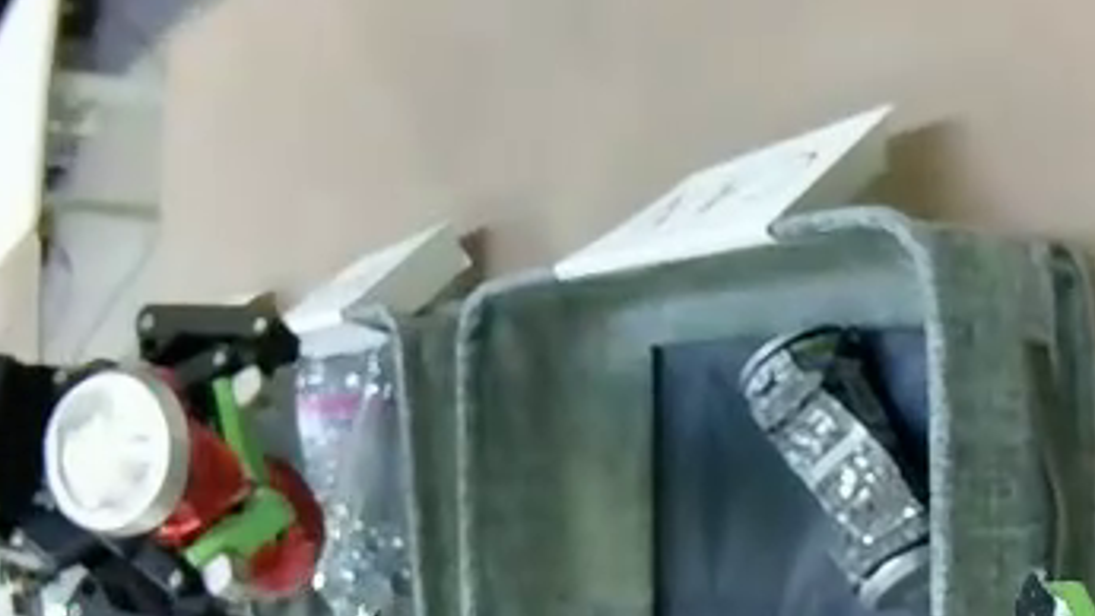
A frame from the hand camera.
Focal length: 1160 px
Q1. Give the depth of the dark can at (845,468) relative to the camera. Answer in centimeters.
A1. 45.0 cm

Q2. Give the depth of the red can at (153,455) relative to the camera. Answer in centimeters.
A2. 34.3 cm

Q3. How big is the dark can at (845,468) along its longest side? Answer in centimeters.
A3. 11.6 cm

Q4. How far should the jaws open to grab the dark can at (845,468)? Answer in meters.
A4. 0.041 m

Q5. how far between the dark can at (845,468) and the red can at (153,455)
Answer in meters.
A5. 0.257 m

